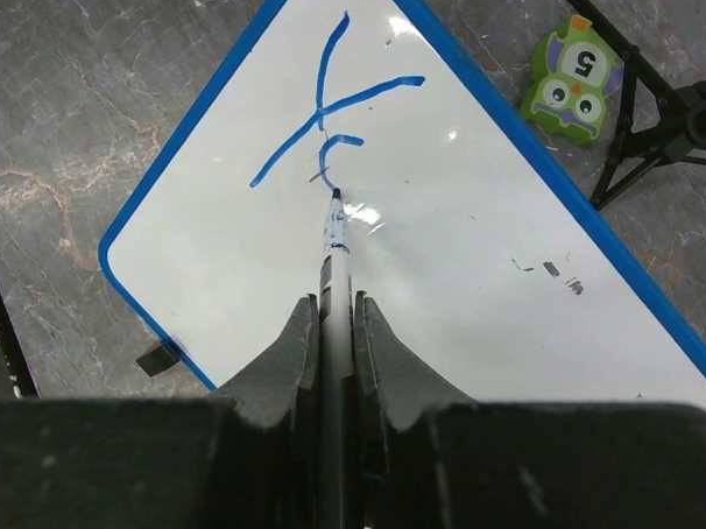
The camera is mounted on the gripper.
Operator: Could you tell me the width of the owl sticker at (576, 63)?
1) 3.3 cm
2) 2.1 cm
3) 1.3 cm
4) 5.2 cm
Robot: 4
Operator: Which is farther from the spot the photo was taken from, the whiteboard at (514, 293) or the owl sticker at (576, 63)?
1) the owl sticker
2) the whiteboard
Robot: 1
